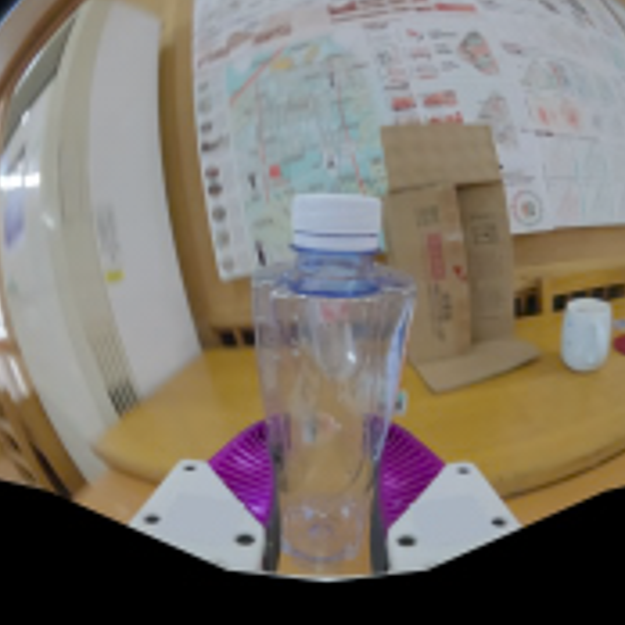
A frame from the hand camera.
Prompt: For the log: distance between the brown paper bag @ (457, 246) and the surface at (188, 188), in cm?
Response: Around 68.8 centimetres.

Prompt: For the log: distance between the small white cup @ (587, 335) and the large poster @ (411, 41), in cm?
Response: Around 74.1 centimetres.

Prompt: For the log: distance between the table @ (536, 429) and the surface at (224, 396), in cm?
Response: Around 50.4 centimetres.

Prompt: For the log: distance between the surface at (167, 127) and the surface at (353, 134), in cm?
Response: Around 54.9 centimetres.

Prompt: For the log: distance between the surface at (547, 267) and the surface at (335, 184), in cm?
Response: Around 56.2 centimetres.

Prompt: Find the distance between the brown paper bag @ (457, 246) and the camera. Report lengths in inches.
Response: Estimated at 17.9 inches.

